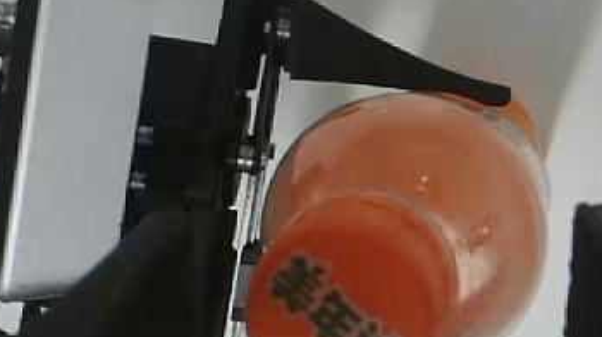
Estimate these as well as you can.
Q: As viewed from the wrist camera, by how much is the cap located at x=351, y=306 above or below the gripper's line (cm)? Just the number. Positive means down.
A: 0.2
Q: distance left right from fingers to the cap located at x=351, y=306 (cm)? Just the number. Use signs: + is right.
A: -0.4
